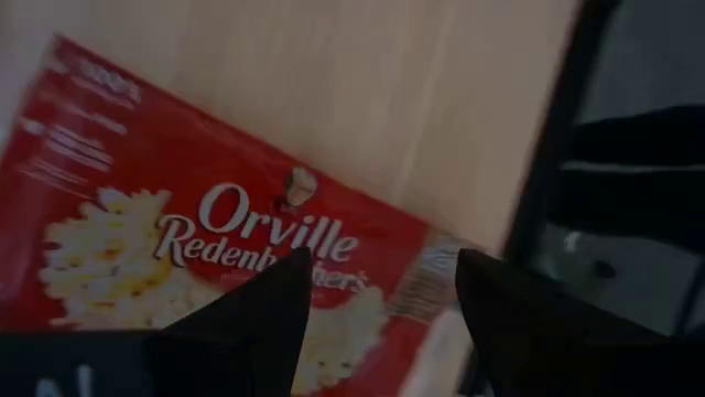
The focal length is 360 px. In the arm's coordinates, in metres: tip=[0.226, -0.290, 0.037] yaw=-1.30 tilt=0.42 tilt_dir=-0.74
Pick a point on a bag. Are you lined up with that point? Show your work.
Bag: pixel (143, 176)
Going straight down, the gripper lands at: (351, 240)
Gap right in the image ≈ -0.069 m
Gap up in the image ≈ 0.027 m
Image right, in the arm's axes = (cos(yaw), sin(yaw)) = (cos(-1.30), sin(-1.30)) = (0.267, -0.964)
Image up, in the arm's axes = (-sin(yaw), cos(yaw)) = (0.964, 0.267)
Move = gap right * image right + gap up * image up = -0.069 * (0.267, -0.964) + 0.027 * (0.964, 0.267) = (0.008, 0.074) m
Goal = tip + move = (0.226, -0.290) + (0.008, 0.074) = (0.234, -0.216) m
Length of the move = sqrt(0.008^2 + 0.074^2) = 0.074 m
Lined up (within 0.02 m)? 0.074 >= 0.02, so no
